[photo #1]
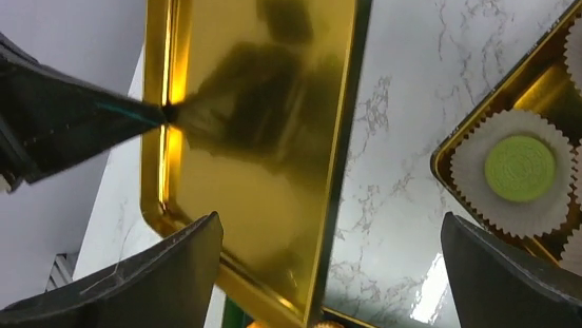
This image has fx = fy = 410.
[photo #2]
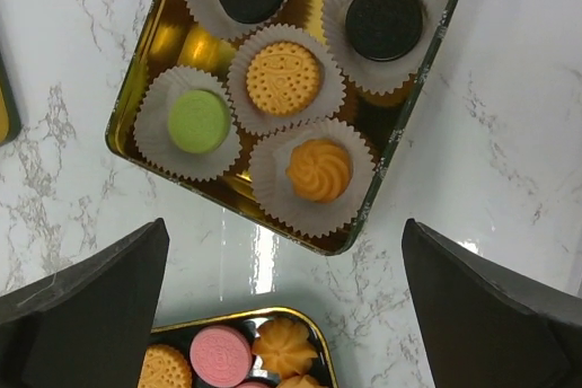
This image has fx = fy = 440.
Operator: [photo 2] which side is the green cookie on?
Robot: left
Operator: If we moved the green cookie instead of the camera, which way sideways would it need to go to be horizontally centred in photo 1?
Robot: left
